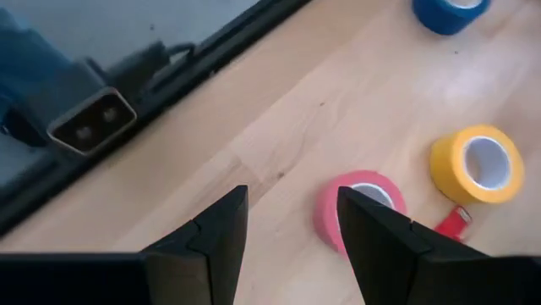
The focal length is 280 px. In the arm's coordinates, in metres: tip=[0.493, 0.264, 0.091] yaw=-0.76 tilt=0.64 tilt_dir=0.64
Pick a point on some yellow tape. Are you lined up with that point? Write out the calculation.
Yellow tape: at (476, 163)
Going straight down, the gripper lands at: (267, 212)
Gap right in the image ≈ 0.178 m
Gap up in the image ≈ 0.041 m
Image right, in the arm's axes = (cos(yaw), sin(yaw)) = (cos(-0.76), sin(-0.76)) = (0.725, -0.689)
Image up, in the arm's axes = (-sin(yaw), cos(yaw)) = (0.689, 0.725)
Move = gap right * image right + gap up * image up = 0.178 * (0.725, -0.689) + 0.041 * (0.689, 0.725) = (0.157, -0.093) m
Goal = tip + move = (0.493, 0.264) + (0.157, -0.093) = (0.650, 0.171) m
Distance to move = sqrt(0.157^2 + (-0.093)^2) = 0.182 m
Lined up (within 0.02 m)? 0.182 >= 0.02, so no
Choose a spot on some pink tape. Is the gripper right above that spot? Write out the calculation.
Pink tape: at (330, 204)
Going straight down, the gripper lands at: (267, 212)
Gap right in the image ≈ 0.041 m
Gap up in the image ≈ 0.005 m
Image right, in the arm's axes = (cos(yaw), sin(yaw)) = (cos(-0.76), sin(-0.76)) = (0.725, -0.689)
Image up, in the arm's axes = (-sin(yaw), cos(yaw)) = (0.689, 0.725)
Move = gap right * image right + gap up * image up = 0.041 * (0.725, -0.689) + 0.005 * (0.689, 0.725) = (0.033, -0.025) m
Goal = tip + move = (0.493, 0.264) + (0.033, -0.025) = (0.526, 0.239) m
Distance to move = sqrt(0.033^2 + (-0.025)^2) = 0.041 m
Lined up (within 0.02 m)? 0.041 >= 0.02, so no
